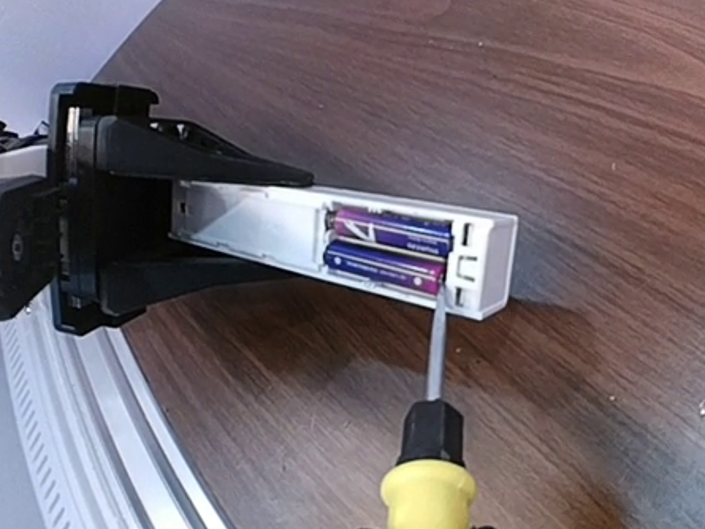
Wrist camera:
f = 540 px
- What's the range from the camera to the spot at <297, 102>?
A) 12.2 inches
B) 106.1 inches
C) 51.7 inches
D) 25.1 inches
- A) 12.2 inches
- Is the spot at <496, 475> in excess of 4.9 inches from the lens?
A) No
B) Yes
- B) Yes
- Which of the spot at <664, 412> and the spot at <143, 322> is at the greater distance from the camera?
A) the spot at <664, 412>
B) the spot at <143, 322>
- B) the spot at <143, 322>
- Tell me the distance from the viewpoint to the spot at <409, 322>.
A) 2.5 inches
B) 8.1 inches
C) 5.5 inches
D) 3.7 inches
- B) 8.1 inches
- Depth to the spot at <97, 271>, please.
A) 7.6 inches
B) 10.8 inches
C) 15.4 inches
D) 5.3 inches
- A) 7.6 inches
- Could you tell me how far apart the spot at <297, 102> and the spot at <496, 475> really are?
A) 41.7 inches
B) 9.3 inches
C) 19.7 inches
- B) 9.3 inches
- Give me the depth of the spot at <265, 447>.
A) 8.6 inches
B) 5.6 inches
C) 13.2 inches
- A) 8.6 inches
